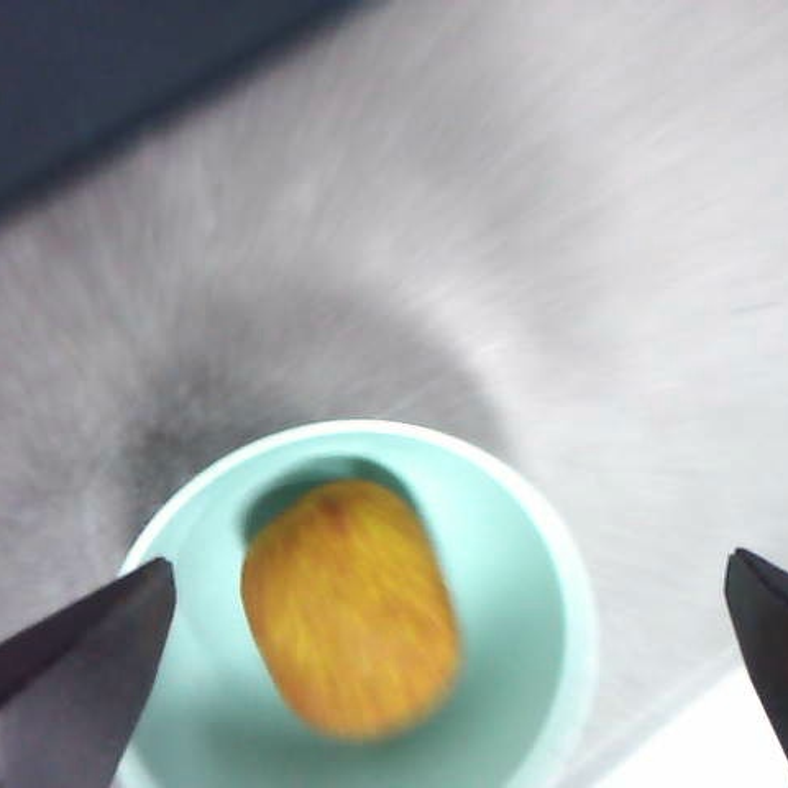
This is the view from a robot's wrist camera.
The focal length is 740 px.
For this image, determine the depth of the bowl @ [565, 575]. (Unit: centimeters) approximately 21.3 cm
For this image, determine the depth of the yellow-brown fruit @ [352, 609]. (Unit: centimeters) approximately 20.5 cm
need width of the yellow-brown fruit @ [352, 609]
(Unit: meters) approximately 0.055 m
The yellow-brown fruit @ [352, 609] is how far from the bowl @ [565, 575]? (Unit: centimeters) approximately 6.1 cm
